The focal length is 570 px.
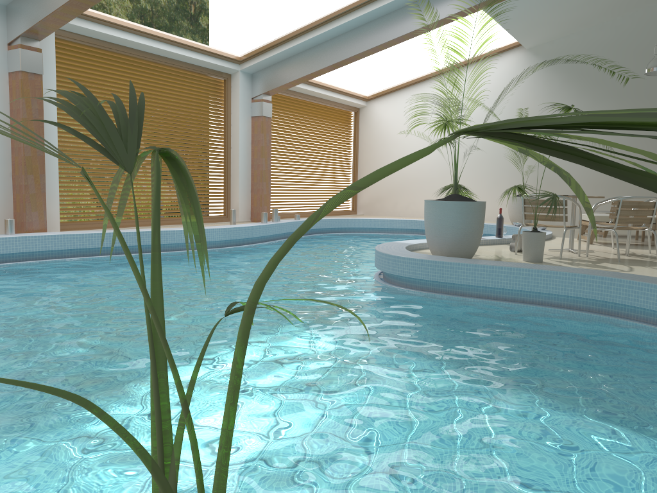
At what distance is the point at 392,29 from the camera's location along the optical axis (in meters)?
10.0

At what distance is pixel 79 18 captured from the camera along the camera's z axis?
8.43 meters

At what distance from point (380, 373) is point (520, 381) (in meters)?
0.75

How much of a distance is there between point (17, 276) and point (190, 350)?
140 inches

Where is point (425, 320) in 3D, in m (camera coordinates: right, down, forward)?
(0.76, 0.58, 4.43)

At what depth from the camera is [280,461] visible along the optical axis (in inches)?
83.0

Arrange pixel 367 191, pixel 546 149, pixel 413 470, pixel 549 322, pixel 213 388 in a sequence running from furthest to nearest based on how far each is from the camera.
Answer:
pixel 367 191
pixel 549 322
pixel 213 388
pixel 413 470
pixel 546 149

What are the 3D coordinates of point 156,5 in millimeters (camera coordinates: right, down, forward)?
(-6211, -8686, 20512)

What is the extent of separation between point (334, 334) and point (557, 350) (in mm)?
1464

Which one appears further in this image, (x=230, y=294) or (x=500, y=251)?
(x=500, y=251)

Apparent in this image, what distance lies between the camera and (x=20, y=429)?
2332 millimetres

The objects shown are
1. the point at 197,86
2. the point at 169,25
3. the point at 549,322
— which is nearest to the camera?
the point at 549,322

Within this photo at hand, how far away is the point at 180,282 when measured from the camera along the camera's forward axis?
5.91 m

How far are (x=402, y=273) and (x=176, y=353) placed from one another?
292cm

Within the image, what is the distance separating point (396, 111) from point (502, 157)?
10.5 ft

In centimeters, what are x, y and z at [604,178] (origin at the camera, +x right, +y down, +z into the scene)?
(625, -155, 1288)

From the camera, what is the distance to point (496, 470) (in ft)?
6.81

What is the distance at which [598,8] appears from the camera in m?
11.7

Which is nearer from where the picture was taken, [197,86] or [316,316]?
[316,316]

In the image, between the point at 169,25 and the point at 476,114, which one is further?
the point at 169,25

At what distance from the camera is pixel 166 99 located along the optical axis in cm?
1059

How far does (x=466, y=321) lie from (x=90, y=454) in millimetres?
3040

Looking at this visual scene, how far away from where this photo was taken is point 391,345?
3705 mm
